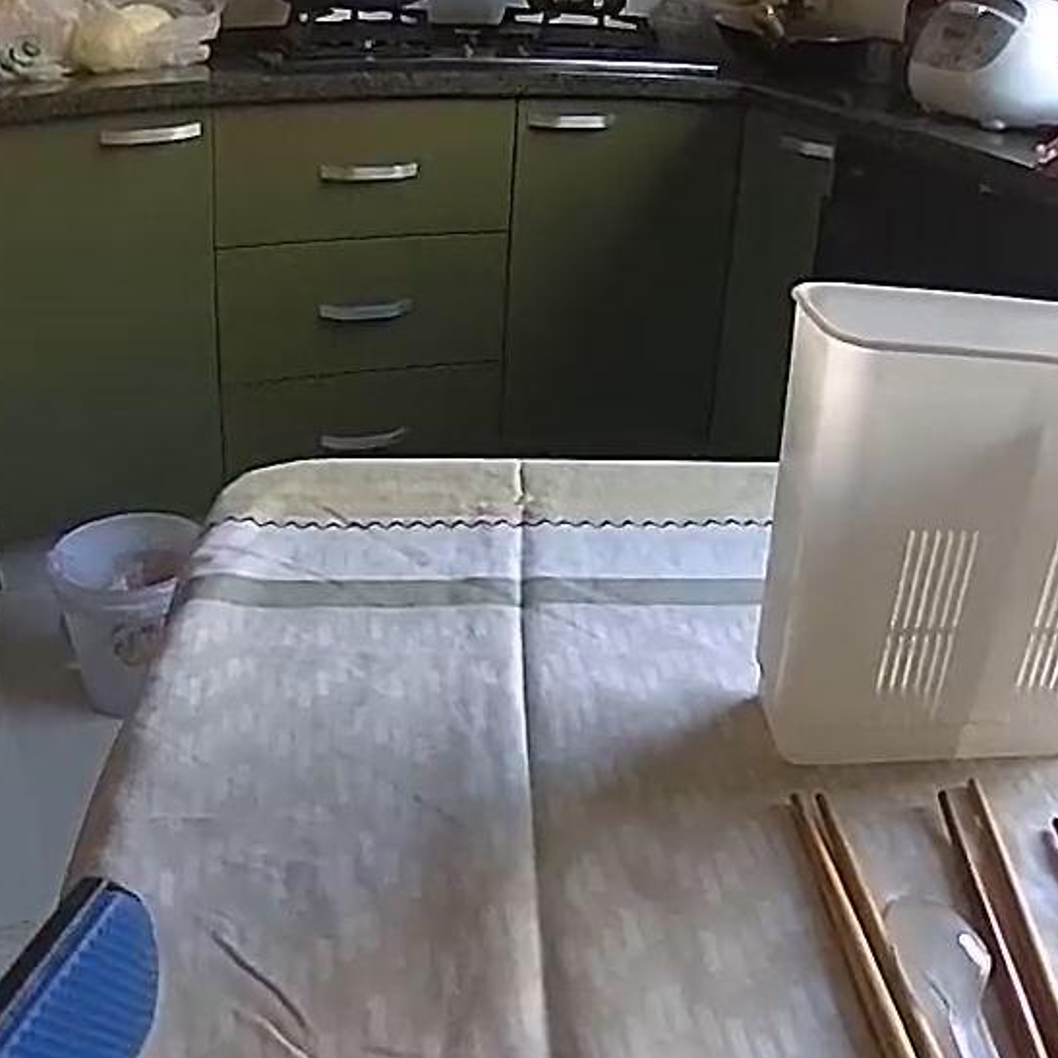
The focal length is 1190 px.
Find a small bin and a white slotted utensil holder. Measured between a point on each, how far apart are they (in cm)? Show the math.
Small bin: pixel (115, 604), depth ≈ 145.8 cm
White slotted utensil holder: pixel (975, 536), depth ≈ 37.3 cm
Gap across the image ≈ 80.4 cm
Depth gap = 145.8 - 37.3 = 108.5 cm
Distance = sqrt(gap across the image^2 + depth gap^2) = sqrt(80.4^2 + 108.5^2) = 135.0 cm
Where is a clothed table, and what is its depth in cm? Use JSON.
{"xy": [463, 846], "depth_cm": 36.4}
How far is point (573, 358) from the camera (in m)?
2.013
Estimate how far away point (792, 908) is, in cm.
35.3
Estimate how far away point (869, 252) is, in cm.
165.9
